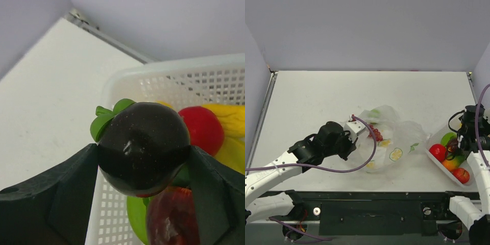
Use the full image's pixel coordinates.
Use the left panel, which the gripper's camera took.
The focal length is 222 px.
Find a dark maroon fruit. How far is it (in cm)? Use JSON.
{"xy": [142, 145], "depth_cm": 12.4}
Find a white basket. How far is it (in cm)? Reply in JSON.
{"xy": [218, 76], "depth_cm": 31.7}
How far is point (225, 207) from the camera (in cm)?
8.0
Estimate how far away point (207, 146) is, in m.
0.28
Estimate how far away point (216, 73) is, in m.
0.31
